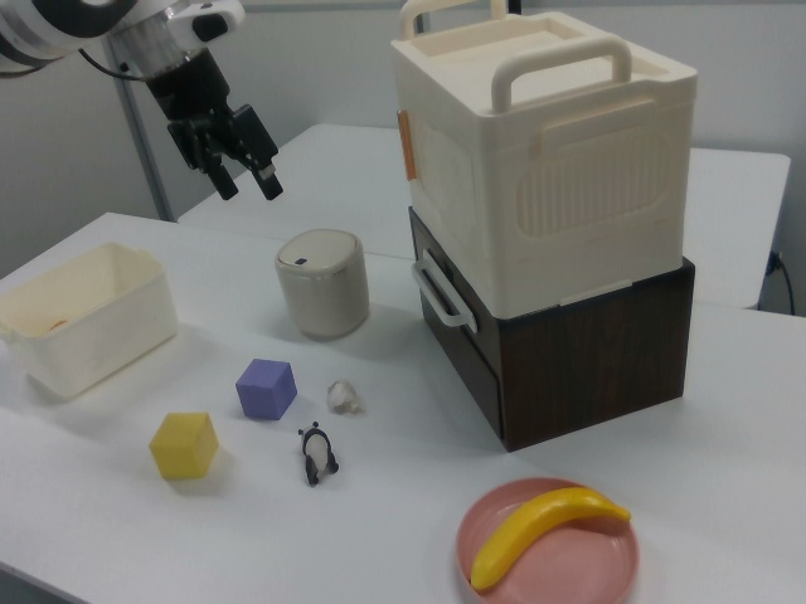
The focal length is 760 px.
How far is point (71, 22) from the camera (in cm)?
66.4
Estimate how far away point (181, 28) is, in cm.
75.3
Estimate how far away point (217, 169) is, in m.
0.897
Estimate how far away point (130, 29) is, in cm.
74.4
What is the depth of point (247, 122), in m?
0.791
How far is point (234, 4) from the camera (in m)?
0.775
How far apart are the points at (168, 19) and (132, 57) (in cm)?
5.4
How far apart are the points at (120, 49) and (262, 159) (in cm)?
17.5
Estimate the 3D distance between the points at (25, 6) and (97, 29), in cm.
5.9
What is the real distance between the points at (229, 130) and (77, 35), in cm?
17.9
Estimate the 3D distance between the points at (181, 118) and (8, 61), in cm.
16.5
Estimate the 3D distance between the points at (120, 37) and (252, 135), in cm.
15.6
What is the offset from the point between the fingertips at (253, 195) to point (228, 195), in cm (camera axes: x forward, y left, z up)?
2.7, 3.5, 0.4
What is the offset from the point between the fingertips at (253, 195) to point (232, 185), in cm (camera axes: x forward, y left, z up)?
2.9, 3.1, 1.6
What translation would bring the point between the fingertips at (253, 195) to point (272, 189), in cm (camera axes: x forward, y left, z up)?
-4.9, -3.0, 0.0
